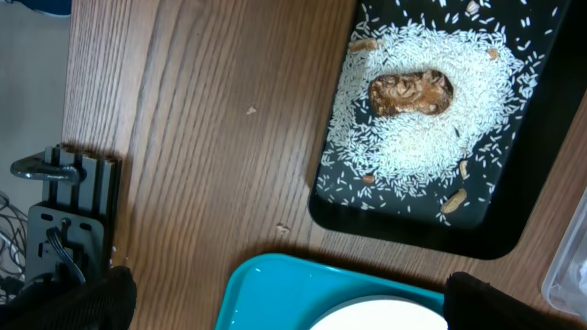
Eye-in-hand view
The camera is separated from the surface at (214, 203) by 31.5 cm.
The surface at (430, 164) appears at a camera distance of 30.1 cm.
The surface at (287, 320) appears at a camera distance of 34.6 cm.
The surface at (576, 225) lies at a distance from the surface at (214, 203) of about 35.2 cm.
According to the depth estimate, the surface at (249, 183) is 31.0 cm from the camera.
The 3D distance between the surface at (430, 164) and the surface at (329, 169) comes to 9.3 cm.
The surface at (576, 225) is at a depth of 31.4 cm.
